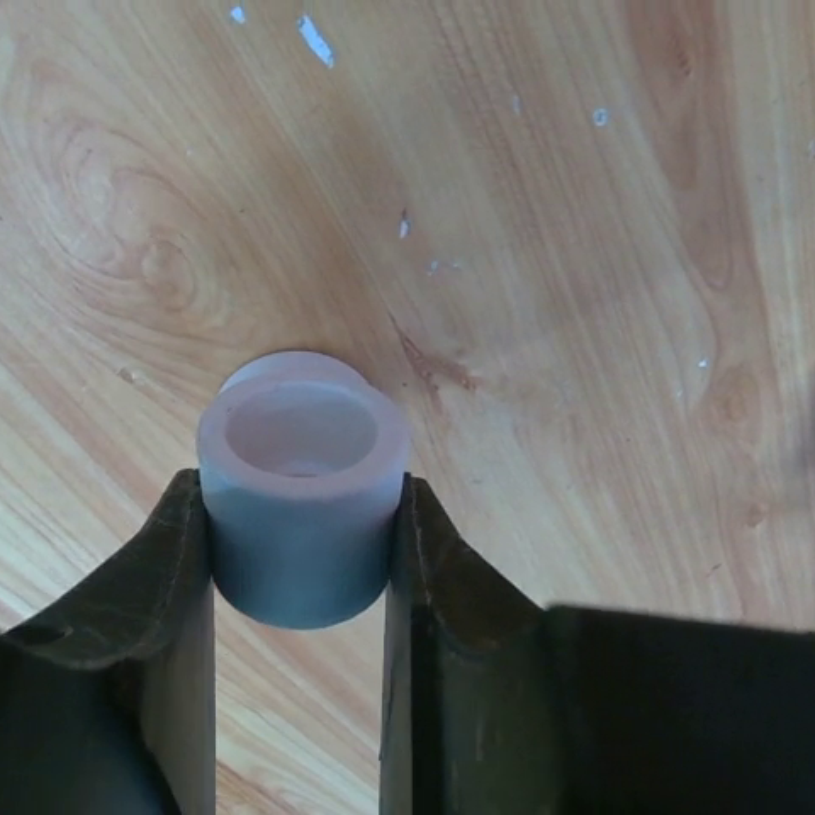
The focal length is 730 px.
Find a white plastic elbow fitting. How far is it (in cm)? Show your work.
Pixel: (301, 428)
Endpoints: (202, 489), (401, 489)
Apparent size = 401 − 202 = 199 px
True size ≈ 3.1 cm
Depth = focal length × true size / apparent size = 730 × 3.1 / 199 = 11.4 cm
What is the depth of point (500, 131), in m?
0.132
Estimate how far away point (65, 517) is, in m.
0.180
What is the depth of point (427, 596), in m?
0.086
